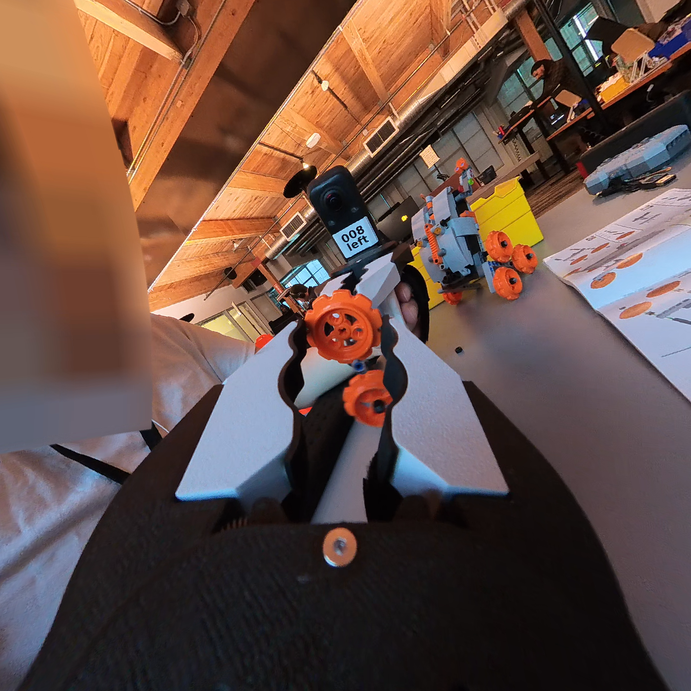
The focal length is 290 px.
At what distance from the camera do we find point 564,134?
360.1 cm

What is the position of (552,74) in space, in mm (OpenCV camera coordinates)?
(2594, -3396, 3630)

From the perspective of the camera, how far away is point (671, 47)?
1897 millimetres

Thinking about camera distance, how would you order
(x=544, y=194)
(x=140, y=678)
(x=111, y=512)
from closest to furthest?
(x=140, y=678) → (x=111, y=512) → (x=544, y=194)

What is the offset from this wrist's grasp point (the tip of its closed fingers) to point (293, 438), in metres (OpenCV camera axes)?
(-0.012, 0.037, -0.079)

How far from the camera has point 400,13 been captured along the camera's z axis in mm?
4173

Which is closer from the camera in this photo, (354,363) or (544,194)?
(354,363)

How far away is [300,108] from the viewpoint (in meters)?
4.458

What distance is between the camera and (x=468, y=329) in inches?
13.78

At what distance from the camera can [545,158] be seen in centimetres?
499.5

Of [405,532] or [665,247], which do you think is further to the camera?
[665,247]

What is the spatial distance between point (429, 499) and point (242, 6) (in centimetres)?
357.2

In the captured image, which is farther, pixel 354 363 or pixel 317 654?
pixel 354 363

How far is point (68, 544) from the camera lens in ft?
0.802

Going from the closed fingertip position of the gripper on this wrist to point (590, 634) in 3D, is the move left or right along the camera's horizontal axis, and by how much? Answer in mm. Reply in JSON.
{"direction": "right", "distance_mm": 38}

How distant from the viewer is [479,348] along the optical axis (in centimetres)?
29.2

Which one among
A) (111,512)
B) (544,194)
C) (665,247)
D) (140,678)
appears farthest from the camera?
(544,194)

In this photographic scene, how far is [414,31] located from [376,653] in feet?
23.193

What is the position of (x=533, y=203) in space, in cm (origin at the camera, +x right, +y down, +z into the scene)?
(263.9, -199.6, 407.6)

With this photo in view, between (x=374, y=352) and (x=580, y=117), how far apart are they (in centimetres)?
427.2

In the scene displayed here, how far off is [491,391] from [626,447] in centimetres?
9.5

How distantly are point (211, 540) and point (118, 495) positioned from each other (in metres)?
0.027

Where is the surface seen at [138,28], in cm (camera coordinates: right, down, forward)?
(-146.5, -223.7, 204.7)

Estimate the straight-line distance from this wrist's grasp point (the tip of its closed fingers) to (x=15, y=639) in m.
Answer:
0.336

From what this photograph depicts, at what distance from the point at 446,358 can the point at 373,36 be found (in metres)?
5.920

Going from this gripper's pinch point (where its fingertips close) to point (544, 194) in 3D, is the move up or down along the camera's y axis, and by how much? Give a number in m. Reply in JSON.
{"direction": "up", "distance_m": 2.166}

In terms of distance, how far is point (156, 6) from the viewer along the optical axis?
227.3 centimetres
